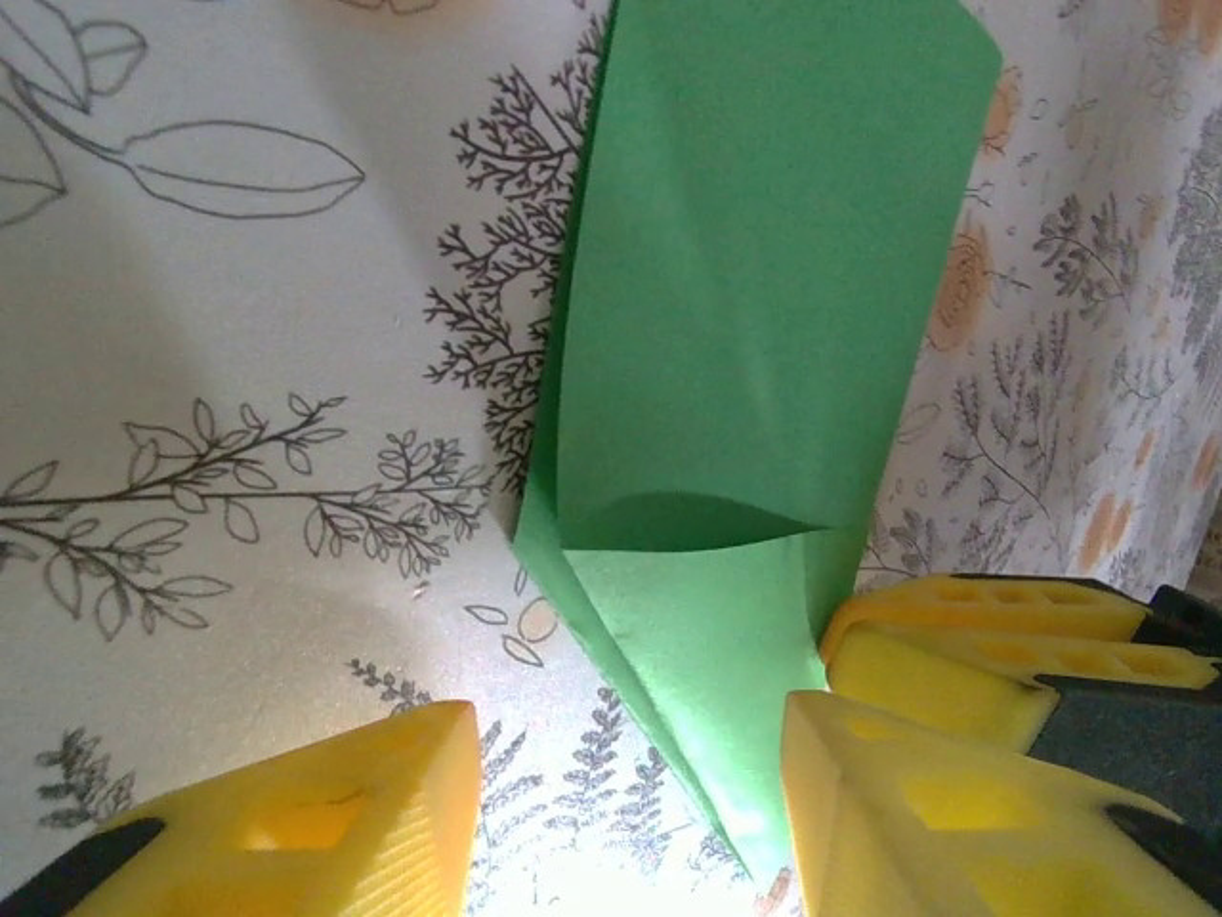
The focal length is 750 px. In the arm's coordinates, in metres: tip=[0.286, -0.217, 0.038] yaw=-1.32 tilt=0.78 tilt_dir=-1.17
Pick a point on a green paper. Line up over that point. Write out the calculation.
Green paper: pixel (778, 167)
Spot straight below the gripper: (525, 659)
Gap right in the picture ≈ 0.051 m
Gap up in the picture ≈ 0.066 m
Picture right, in the arm's axes = (cos(yaw), sin(yaw)) = (cos(-1.32), sin(-1.32)) = (0.248, -0.969)
Picture up, in the arm's axes = (-sin(yaw), cos(yaw)) = (0.969, 0.248)
Move = gap right * picture right + gap up * picture up = 0.051 * (0.248, -0.969) + 0.066 * (0.969, 0.248) = (0.077, -0.033) m
New position = tip + move = (0.286, -0.217) + (0.077, -0.033) = (0.363, -0.250) m
Distance to move = sqrt(0.077^2 + (-0.033)^2) = 0.084 m
Lined up already (within 0.02 m)? 0.084 >= 0.02, so no
